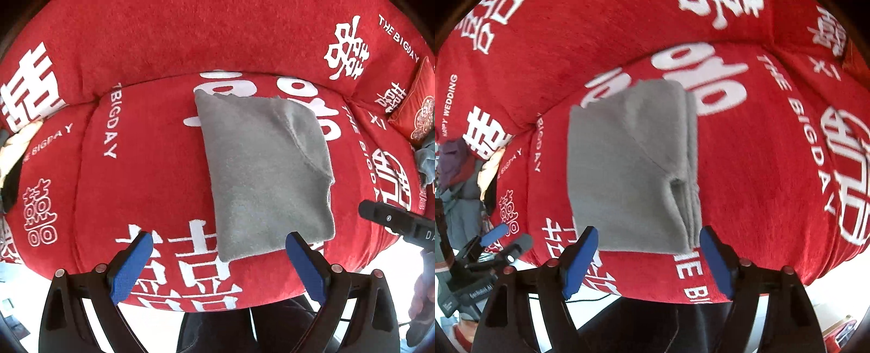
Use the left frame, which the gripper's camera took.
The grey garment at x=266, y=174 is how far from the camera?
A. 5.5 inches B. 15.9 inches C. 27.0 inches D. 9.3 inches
D. 9.3 inches
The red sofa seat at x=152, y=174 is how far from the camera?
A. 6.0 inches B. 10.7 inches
B. 10.7 inches
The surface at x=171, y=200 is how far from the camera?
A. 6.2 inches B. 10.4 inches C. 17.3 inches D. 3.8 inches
B. 10.4 inches
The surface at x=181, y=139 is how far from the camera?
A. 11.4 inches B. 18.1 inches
A. 11.4 inches
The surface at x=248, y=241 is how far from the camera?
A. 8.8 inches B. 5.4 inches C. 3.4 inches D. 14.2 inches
A. 8.8 inches
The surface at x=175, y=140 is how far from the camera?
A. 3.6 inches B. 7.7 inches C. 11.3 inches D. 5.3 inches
C. 11.3 inches
